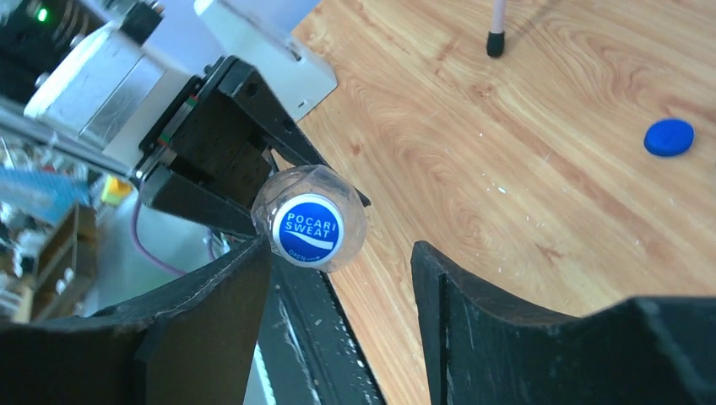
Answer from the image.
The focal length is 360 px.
Would a small move of the gripper to the camera's left take it farther from the dark blue round screw cap at pixel (669, 134)?
yes

Suppose the dark blue round screw cap at pixel (669, 134) stays put and the bottle at pixel (306, 210) gets nudged toward it. Seen from the camera, does the bottle at pixel (306, 210) slide left or right?
right

In a top-to-bottom list of what's in the photo, would the dark blue round screw cap at pixel (669, 134) be placed ahead of the bottle at pixel (306, 210)?
yes

